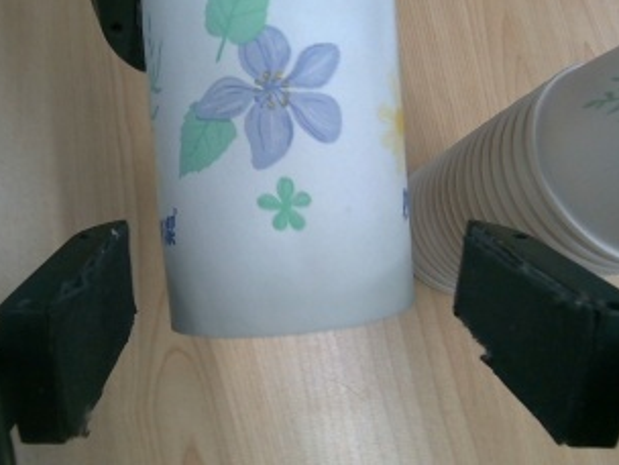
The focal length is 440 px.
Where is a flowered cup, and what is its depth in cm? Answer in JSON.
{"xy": [273, 62], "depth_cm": 7.8}
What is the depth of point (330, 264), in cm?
8.2
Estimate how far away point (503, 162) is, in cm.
15.3
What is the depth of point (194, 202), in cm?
8.4
